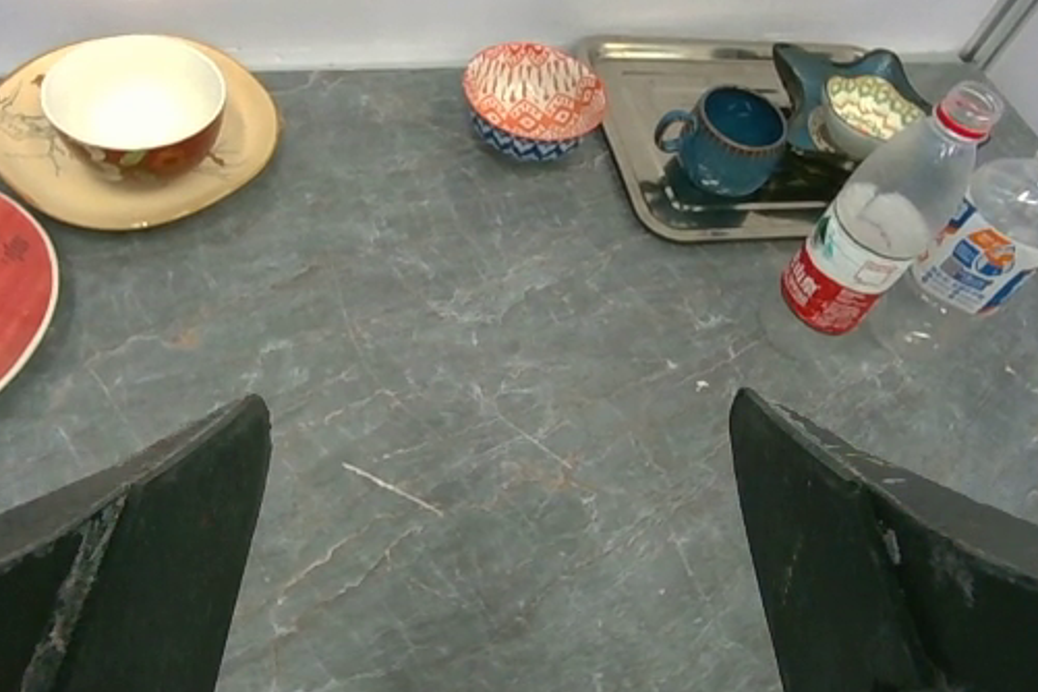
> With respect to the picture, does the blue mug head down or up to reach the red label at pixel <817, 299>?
down
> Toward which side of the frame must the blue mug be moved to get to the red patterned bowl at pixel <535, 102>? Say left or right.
left
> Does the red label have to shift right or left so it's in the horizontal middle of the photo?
left
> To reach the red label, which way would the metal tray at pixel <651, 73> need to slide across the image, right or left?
right
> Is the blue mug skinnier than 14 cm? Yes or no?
yes
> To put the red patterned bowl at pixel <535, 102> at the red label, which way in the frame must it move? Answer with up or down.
down
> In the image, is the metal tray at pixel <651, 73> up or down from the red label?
up
